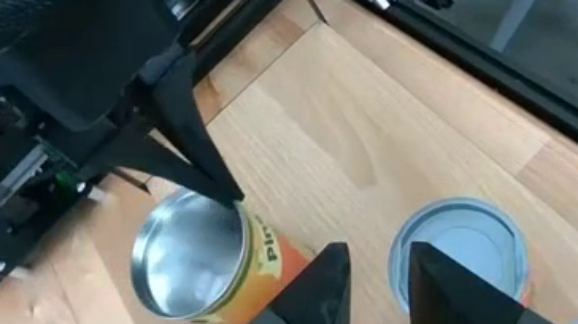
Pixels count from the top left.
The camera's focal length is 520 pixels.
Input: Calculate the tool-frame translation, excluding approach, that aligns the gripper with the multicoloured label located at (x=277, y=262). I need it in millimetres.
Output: Move the gripper 37 millimetres left and 79 millimetres down.
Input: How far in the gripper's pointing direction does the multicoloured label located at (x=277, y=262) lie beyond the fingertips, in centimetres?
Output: 13.9 centimetres from the fingertips.
